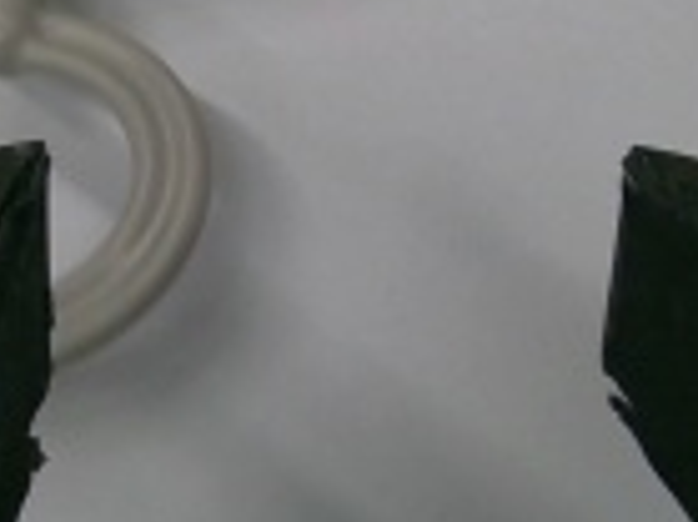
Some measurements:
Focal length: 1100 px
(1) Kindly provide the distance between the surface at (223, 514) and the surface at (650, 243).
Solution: 81 mm.
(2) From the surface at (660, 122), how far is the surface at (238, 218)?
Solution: 72 mm.
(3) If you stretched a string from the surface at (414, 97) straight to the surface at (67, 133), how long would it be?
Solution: 60 mm.
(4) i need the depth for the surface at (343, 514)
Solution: 154 mm.
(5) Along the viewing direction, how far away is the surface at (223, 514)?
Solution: 154 mm.
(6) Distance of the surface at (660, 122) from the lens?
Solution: 187 mm.
